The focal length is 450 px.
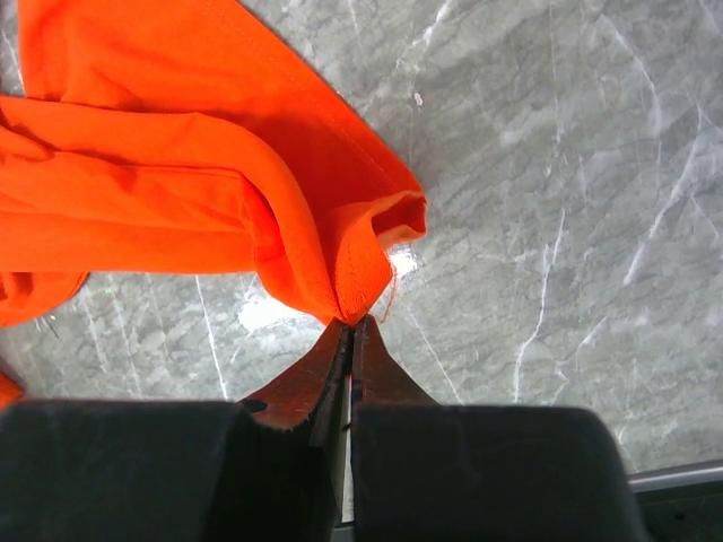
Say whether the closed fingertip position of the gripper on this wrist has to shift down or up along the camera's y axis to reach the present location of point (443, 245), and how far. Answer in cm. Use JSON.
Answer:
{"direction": "up", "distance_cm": 3.3}

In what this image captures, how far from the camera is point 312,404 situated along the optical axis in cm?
7.5

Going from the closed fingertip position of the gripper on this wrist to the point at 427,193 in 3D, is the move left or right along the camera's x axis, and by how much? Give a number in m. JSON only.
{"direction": "right", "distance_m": 0.038}

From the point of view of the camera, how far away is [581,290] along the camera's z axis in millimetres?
259

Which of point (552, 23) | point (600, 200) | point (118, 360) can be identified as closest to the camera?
point (552, 23)

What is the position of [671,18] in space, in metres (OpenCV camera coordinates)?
(0.140, -0.116, 0.204)

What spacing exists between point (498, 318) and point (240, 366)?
0.190m

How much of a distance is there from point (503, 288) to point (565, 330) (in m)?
0.046

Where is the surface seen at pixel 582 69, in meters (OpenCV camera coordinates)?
(0.105, -0.099, 0.219)

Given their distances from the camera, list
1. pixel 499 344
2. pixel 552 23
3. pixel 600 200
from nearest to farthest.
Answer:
pixel 552 23 → pixel 600 200 → pixel 499 344

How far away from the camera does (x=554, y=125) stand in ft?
0.756

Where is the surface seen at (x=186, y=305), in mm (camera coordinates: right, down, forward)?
(-133, 26, 321)

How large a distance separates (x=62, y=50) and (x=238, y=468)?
1.050ft

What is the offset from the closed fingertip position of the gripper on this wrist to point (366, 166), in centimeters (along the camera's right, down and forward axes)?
(0.3, -7.7, 10.4)

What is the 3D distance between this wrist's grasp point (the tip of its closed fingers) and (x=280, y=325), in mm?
172

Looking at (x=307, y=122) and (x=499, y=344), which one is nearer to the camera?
(x=307, y=122)

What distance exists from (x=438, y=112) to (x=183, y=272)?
193mm

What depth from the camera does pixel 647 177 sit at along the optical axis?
230mm

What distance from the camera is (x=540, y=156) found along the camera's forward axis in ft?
0.778

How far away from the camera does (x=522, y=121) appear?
23.3 cm

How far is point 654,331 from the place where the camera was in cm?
25.9

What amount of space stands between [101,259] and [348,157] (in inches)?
7.25

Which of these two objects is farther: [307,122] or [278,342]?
[278,342]

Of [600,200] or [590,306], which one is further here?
[590,306]

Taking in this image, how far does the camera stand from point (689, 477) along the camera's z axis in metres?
0.290

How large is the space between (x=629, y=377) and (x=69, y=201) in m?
0.361

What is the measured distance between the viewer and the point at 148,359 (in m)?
0.348
